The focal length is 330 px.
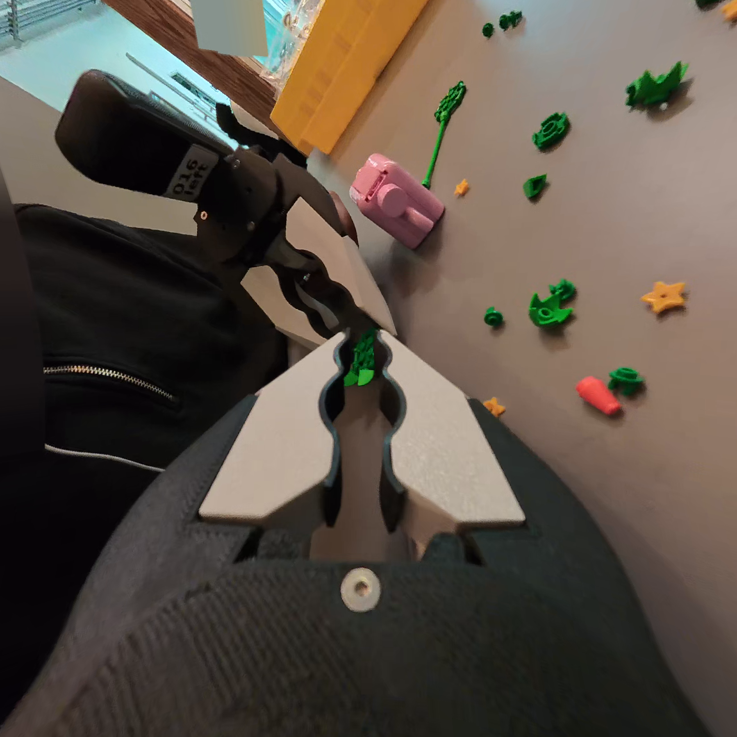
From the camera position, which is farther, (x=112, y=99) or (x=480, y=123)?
(x=480, y=123)

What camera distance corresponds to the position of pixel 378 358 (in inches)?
5.03

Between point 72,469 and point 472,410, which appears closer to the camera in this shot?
point 472,410

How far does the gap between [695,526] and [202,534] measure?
111 millimetres

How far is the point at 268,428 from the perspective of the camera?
0.08 m

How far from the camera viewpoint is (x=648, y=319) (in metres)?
0.10

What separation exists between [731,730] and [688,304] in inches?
3.83

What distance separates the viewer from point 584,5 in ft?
0.58

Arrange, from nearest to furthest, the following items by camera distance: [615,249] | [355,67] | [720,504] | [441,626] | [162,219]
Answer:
1. [441,626]
2. [720,504]
3. [615,249]
4. [355,67]
5. [162,219]

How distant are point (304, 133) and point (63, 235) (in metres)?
0.38

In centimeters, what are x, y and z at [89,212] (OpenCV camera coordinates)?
(-269.8, -150.4, 311.4)

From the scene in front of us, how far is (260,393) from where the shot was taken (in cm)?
9.6

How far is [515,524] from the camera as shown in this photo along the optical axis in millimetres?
64

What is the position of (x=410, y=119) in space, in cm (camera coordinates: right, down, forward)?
(4.1, -24.3, 31.7)

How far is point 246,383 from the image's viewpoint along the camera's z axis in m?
0.32

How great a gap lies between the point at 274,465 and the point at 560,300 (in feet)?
0.39

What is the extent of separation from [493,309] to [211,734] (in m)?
0.15

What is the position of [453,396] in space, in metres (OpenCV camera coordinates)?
(0.025, 0.008, 0.096)

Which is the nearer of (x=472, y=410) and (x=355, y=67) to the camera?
(x=472, y=410)

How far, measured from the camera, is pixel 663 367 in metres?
0.10

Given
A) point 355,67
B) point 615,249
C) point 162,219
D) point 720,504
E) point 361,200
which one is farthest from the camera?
point 162,219

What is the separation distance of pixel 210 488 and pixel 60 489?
0.22 m

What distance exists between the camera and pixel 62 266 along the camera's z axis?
27.9 centimetres
